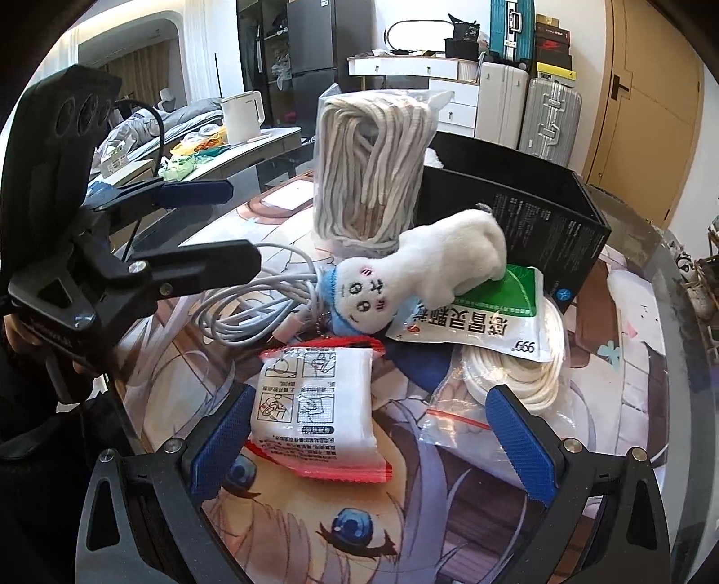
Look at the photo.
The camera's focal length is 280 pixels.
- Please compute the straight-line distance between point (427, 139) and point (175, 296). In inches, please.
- 5.1 inches
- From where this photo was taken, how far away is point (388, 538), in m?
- 0.085 metres
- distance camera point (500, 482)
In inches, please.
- 3.9 inches
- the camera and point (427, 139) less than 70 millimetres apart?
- no
